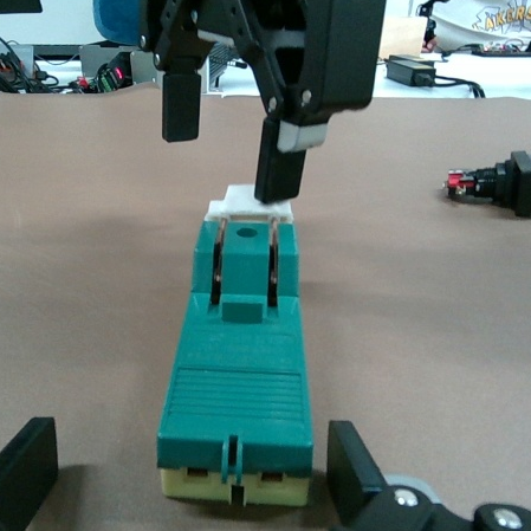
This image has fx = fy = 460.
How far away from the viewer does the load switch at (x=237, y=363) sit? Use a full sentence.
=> The camera's distance to the load switch at (x=237, y=363) comes out to 14.4 centimeters.
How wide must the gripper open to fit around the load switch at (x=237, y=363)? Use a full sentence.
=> A grasp on the load switch at (x=237, y=363) requires a jaw opening of about 4.2 centimeters.
